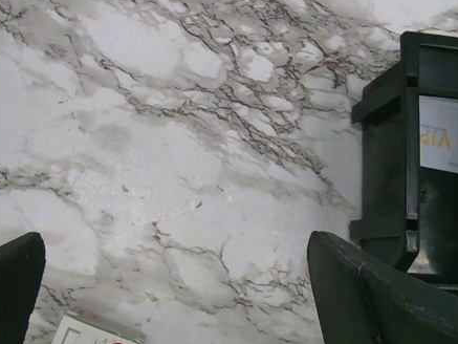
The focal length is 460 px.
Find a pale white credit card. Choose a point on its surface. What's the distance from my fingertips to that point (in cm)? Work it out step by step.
Where the fingertips would meet: pixel (176, 241), depth: about 14.9 cm
Pale white credit card: pixel (448, 121), depth: about 36.1 cm
Ahead = object depth - fingertip depth = 36.1 - 14.9 = 21.2 cm
Right of the fingertips: about 20.7 cm
Down from the fingertips: about -7.0 cm
Distance = sqrt(ahead^2 + right^2 + down^2) = sqrt(21.2^2 + 20.7^2 + (-7.0)^2) = 30.4 cm
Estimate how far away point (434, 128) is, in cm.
35.8
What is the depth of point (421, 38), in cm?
28.7
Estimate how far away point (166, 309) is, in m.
0.32
